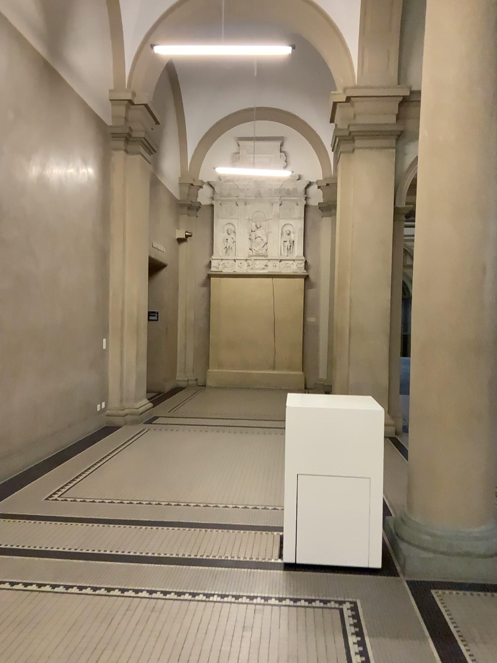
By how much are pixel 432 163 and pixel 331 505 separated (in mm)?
2210

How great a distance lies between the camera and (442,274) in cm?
341

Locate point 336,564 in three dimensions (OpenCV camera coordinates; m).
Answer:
(0.53, 1.44, 3.37)

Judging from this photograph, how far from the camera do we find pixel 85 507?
432 centimetres

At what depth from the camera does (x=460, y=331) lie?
3.36m

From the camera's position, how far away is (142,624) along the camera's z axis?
273 cm

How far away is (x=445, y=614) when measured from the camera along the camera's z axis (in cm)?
287

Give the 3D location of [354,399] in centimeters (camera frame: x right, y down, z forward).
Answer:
(68, 45, 356)

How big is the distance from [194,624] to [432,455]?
5.69ft

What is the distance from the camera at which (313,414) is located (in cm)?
341

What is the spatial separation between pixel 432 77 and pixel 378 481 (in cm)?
254

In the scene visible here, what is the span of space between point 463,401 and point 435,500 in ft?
2.16

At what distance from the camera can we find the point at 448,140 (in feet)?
11.1

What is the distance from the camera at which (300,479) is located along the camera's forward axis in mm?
3400

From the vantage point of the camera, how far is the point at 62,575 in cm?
322

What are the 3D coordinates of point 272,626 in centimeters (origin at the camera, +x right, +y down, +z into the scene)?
(11, 147, 273)

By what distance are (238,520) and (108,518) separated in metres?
0.97
